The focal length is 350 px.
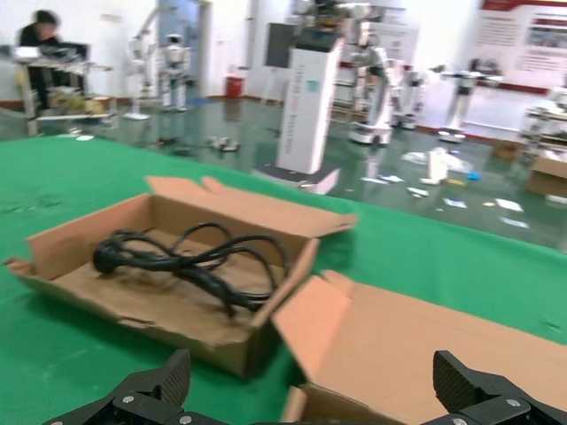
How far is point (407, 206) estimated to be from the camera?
9.897ft

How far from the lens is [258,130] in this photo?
5.206 metres

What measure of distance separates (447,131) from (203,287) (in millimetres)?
6455

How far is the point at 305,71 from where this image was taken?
2337 mm

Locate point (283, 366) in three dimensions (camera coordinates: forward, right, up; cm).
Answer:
(30.4, -0.2, -13.3)

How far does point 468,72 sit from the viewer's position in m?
5.603

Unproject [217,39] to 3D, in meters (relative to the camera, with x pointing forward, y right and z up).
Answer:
(5.922, -1.166, 3.009)

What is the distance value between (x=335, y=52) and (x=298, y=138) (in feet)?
2.040

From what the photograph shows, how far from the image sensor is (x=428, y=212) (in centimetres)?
294.2

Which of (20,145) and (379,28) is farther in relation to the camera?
(379,28)

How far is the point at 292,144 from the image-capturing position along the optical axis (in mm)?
2550

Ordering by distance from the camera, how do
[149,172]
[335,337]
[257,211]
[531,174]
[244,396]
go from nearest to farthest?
[244,396] < [335,337] < [257,211] < [149,172] < [531,174]

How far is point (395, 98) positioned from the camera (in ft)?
17.272

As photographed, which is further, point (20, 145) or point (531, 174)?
point (531, 174)

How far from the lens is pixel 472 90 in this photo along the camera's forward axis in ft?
18.675

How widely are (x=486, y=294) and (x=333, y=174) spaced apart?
7.870 ft

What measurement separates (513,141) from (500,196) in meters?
2.468

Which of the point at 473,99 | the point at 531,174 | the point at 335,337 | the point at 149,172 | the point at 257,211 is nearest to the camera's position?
the point at 335,337

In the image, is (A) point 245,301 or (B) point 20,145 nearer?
(A) point 245,301

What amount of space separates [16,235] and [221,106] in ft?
21.193

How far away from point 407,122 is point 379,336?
21.035ft

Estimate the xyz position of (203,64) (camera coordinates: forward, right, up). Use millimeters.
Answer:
(5908, -1404, 2573)

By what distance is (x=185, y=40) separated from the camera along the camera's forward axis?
5.664m
